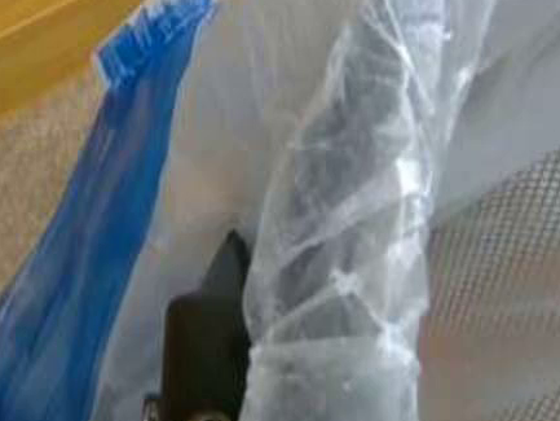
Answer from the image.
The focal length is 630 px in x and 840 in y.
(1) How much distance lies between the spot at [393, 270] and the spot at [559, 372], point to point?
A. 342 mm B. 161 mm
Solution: B
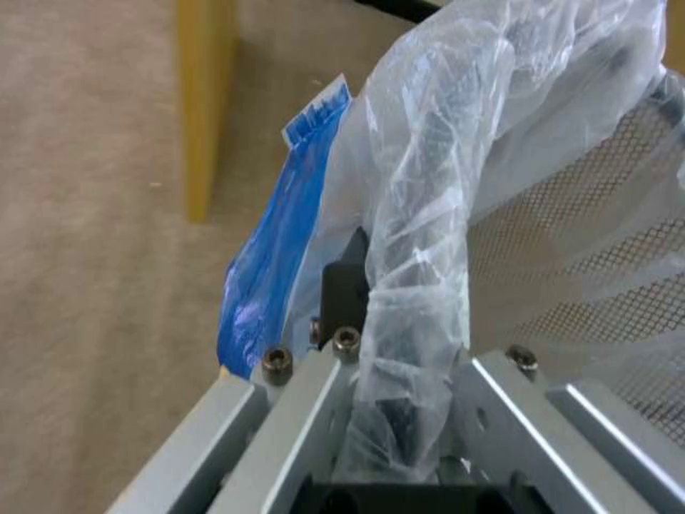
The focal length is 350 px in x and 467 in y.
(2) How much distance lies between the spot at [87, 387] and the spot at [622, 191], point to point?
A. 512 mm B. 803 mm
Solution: A
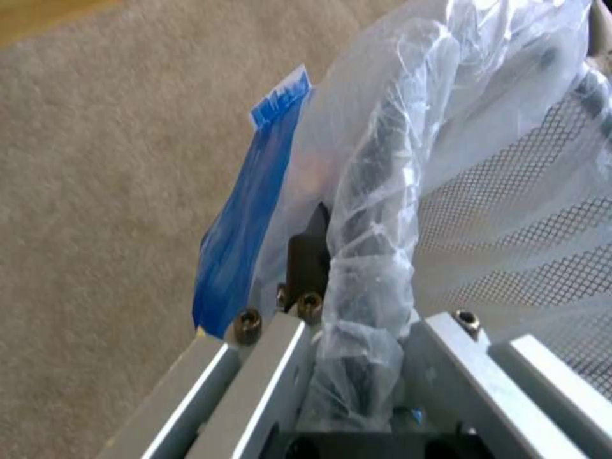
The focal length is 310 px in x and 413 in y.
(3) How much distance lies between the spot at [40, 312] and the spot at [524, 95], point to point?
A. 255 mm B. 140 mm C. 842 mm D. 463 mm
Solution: D
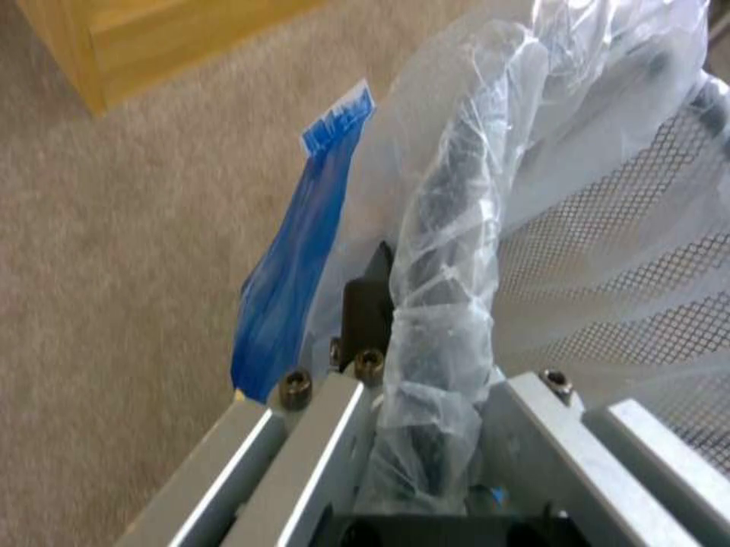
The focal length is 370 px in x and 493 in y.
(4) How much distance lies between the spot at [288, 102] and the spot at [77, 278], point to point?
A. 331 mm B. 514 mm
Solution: A
